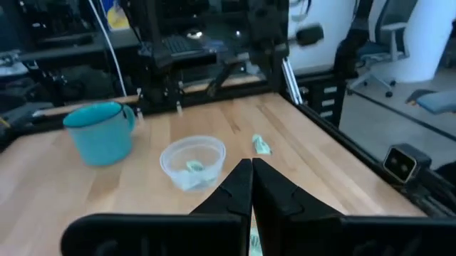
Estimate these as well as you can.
<question>For my lab report, what is the width of the teal mug in m?</question>
<answer>approx. 0.138 m</answer>
